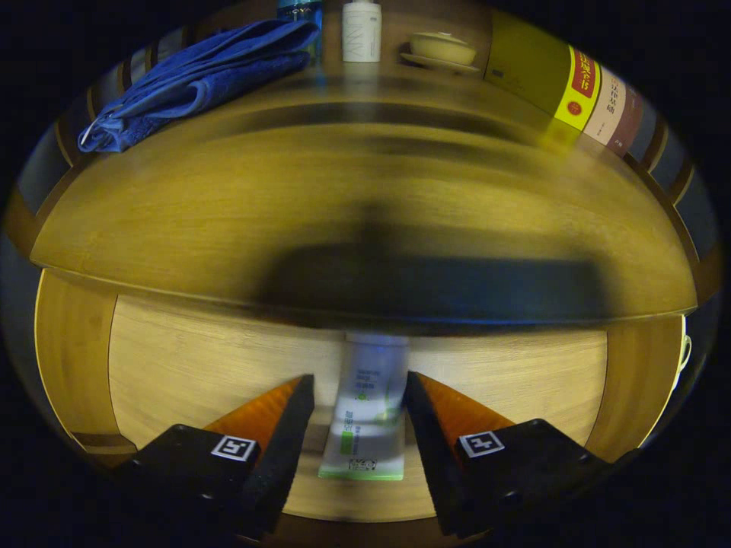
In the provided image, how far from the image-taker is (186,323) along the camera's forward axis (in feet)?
0.443

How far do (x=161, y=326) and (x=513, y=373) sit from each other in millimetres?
251

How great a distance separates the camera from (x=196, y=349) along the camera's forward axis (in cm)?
13.3

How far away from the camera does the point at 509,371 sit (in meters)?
0.132

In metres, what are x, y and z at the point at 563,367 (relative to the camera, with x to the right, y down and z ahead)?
(0.151, 0.079, 0.130)

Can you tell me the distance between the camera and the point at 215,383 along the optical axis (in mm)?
129

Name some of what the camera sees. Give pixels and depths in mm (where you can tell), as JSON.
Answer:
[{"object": "white bottle", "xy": [362, 30]}, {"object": "countertop", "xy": [245, 213]}, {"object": "open drawer", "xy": [208, 357], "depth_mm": 132}, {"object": "folded blue towel", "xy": [208, 76]}, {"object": "saucer", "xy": [440, 64]}]

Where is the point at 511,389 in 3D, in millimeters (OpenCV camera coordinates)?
(99, 87, 129)

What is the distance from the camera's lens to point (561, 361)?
0.132 metres

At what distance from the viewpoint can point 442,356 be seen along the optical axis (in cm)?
13.4

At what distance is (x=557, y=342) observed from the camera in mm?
134

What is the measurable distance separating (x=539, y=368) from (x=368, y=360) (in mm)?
125

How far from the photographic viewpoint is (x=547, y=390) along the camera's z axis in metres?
0.127
